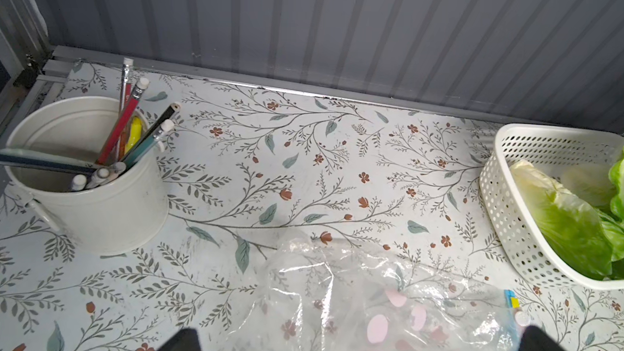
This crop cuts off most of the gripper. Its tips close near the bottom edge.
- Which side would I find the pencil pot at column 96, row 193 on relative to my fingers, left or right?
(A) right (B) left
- B
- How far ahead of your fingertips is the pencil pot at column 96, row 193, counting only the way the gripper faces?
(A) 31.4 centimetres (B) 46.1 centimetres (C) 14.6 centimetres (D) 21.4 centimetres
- C
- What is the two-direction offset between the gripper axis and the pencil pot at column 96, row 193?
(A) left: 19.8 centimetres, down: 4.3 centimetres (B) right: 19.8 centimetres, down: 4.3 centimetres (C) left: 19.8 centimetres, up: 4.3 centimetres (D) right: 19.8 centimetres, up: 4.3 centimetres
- A
